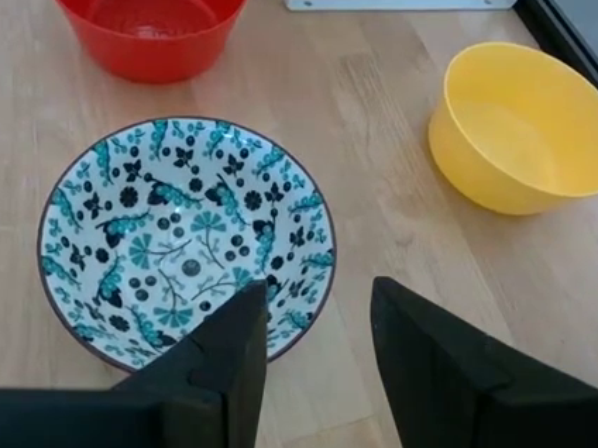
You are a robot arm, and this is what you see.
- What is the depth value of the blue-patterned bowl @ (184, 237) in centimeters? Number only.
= 23.1
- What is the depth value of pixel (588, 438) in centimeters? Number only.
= 4.4
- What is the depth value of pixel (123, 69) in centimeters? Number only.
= 26.7
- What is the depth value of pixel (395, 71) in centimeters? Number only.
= 34.2
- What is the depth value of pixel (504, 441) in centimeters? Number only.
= 5.6
